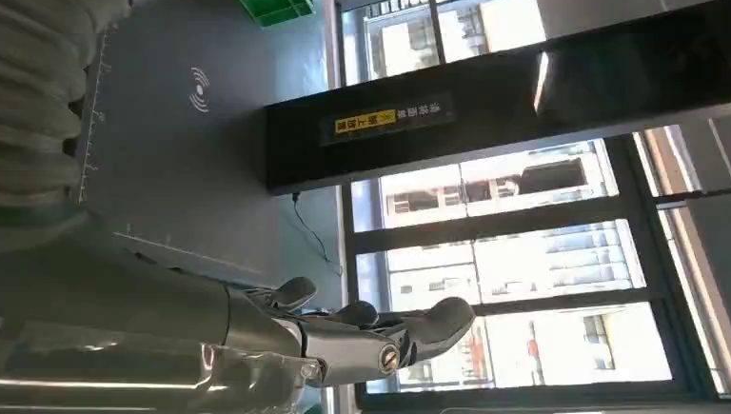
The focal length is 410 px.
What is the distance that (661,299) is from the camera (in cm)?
232.1

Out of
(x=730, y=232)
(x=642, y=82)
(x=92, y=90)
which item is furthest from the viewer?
(x=730, y=232)

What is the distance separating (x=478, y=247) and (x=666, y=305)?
45.81 inches

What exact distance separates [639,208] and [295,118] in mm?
2573

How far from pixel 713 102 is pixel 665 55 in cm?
8.0

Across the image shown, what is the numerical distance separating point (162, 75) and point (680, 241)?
9.596ft

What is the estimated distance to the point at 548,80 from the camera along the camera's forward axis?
545mm

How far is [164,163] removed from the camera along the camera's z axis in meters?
0.415

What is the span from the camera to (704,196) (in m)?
2.351

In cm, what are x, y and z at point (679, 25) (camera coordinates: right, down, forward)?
(39.8, -23.1, 51.7)

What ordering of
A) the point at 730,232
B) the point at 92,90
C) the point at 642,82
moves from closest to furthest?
1. the point at 92,90
2. the point at 642,82
3. the point at 730,232

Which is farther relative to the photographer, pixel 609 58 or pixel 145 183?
pixel 609 58

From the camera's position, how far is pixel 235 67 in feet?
1.988

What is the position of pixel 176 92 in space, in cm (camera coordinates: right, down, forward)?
(-21.0, -12.7, 45.2)

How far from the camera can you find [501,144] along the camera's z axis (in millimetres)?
541

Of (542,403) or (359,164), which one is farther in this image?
(542,403)

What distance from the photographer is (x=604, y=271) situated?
8.636 feet

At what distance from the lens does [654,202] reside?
243.4cm

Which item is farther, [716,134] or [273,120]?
[716,134]

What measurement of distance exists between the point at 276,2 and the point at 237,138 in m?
0.294

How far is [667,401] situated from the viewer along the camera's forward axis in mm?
2161

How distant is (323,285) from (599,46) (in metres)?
0.654

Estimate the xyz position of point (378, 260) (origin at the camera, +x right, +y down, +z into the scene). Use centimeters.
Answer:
(10.4, 43.6, 338.2)
